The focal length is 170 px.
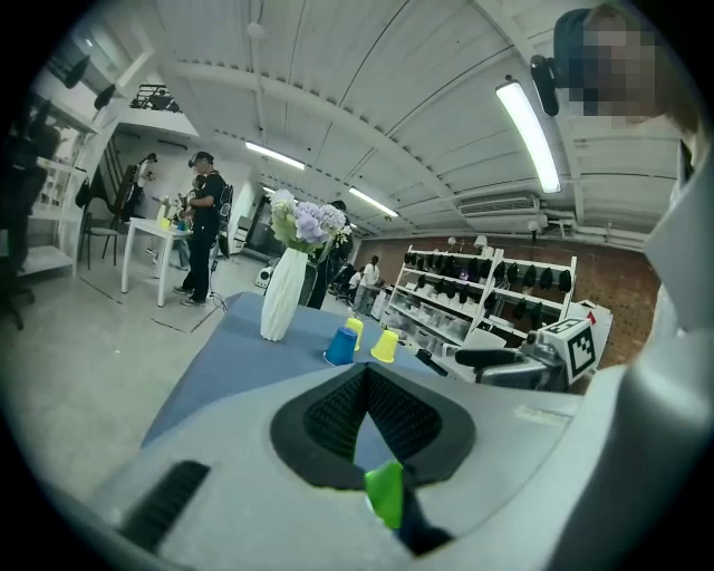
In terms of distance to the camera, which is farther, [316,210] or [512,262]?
[512,262]

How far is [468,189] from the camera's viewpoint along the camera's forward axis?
7.657 feet

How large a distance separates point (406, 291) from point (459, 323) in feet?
4.869

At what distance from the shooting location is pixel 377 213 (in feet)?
15.944

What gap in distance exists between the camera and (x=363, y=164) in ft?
9.174

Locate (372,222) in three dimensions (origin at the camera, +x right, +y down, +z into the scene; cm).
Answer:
(29.9, -187.6, 521.1)

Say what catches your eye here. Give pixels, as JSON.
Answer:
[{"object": "green cup", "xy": [384, 491]}]

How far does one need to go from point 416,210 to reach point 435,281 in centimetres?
192.5

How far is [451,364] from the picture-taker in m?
1.640

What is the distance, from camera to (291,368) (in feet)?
0.938

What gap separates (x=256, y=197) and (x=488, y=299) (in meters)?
6.545

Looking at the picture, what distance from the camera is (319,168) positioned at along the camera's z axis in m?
3.405

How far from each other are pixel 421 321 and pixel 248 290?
3.100 metres

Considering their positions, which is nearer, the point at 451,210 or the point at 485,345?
the point at 485,345

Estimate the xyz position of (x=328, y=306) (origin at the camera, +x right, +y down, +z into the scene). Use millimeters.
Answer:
(-808, 597, 3907)

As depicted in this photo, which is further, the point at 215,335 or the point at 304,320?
the point at 304,320

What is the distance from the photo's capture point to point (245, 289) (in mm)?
2674

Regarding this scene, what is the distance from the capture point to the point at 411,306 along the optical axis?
10.909 ft
